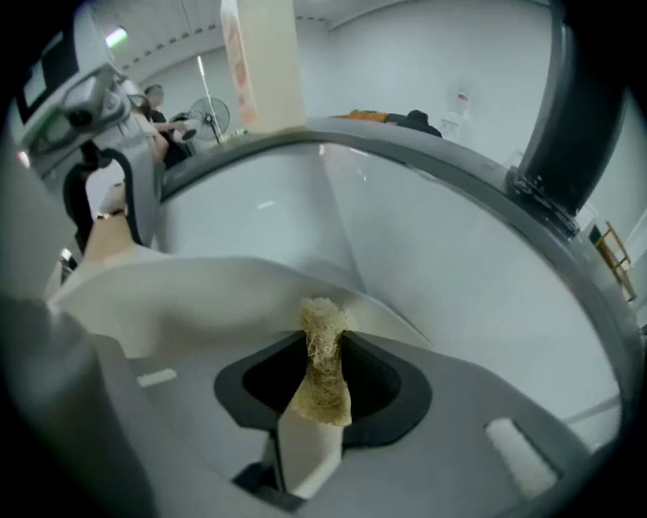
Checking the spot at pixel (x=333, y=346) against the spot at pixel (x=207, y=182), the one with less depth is the spot at pixel (x=333, y=346).
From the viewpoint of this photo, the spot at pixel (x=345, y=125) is 15.3 cm away.
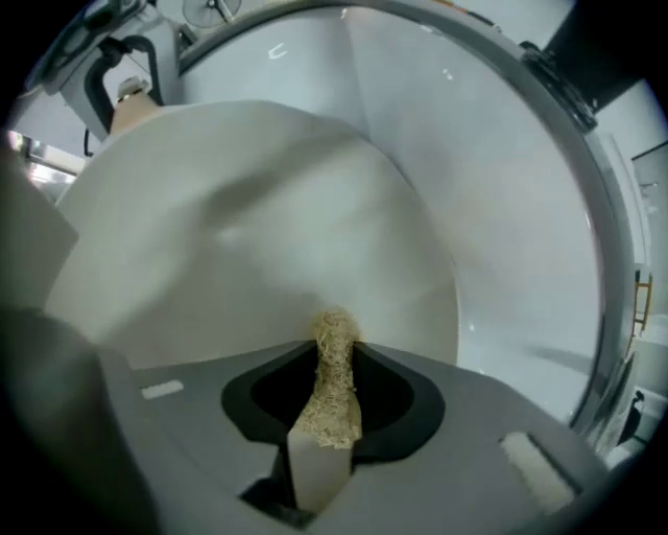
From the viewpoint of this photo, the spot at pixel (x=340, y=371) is 8.4 cm away.
